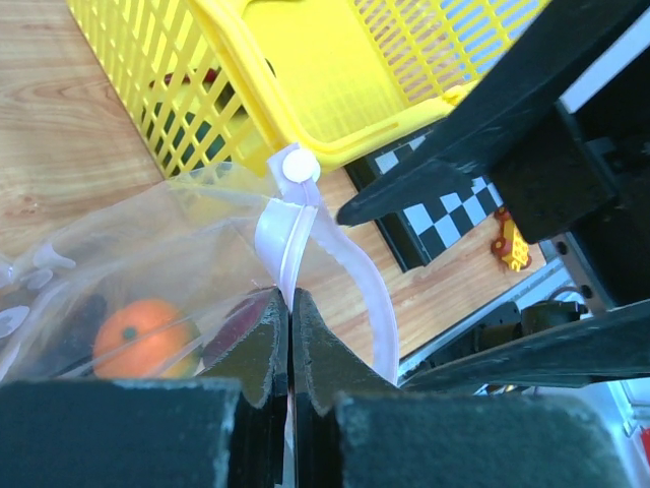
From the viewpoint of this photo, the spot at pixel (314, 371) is 3 inches away.
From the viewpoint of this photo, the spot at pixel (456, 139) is 6 inches away.
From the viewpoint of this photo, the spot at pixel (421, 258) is 21 inches away.
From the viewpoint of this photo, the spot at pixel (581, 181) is 6 inches away.
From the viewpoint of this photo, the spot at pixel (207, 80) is 11 inches away.
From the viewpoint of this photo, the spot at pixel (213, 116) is 11 inches away.
